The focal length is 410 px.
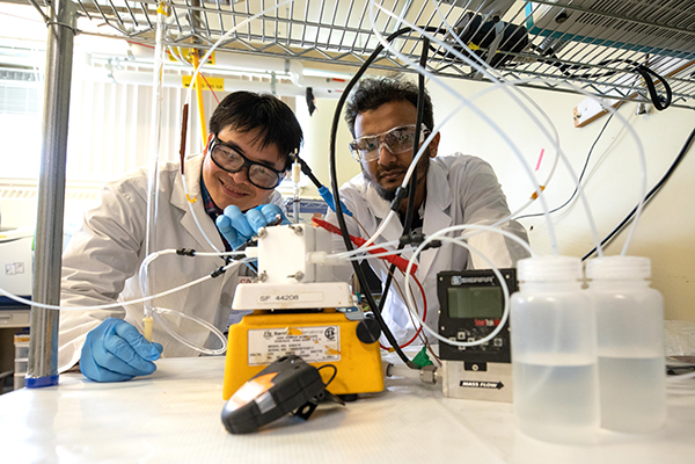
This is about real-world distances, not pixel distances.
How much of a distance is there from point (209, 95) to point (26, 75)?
1249 mm

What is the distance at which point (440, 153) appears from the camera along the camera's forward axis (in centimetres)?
306

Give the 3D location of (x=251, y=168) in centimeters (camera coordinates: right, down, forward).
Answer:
(-31, -21, 136)

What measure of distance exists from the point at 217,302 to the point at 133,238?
0.35 metres

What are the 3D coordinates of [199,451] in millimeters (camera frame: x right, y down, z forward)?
(-160, 238, 449)

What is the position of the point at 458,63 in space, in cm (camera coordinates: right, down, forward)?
(27, -41, 100)

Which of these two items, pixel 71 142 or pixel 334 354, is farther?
pixel 71 142

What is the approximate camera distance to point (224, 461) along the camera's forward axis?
1.40 feet

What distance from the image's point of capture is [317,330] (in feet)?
2.08

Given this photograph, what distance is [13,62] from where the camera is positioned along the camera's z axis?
2672 mm

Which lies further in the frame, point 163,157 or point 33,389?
point 163,157

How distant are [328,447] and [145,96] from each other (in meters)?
3.34

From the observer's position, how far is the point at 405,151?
1.56 m

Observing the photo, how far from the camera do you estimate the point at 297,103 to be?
331cm

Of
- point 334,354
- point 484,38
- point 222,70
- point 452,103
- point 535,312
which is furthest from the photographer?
point 452,103

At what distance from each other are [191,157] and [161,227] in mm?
381

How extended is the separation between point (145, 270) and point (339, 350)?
2.03ft

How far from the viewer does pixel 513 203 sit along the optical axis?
2.01 m

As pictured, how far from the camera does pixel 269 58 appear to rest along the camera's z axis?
180 centimetres

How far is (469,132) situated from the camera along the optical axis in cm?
255

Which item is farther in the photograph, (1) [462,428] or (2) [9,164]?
(2) [9,164]

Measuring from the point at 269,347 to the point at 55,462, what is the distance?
280 mm

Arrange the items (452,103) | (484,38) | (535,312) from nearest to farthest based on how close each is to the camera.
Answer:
(535,312) → (484,38) → (452,103)
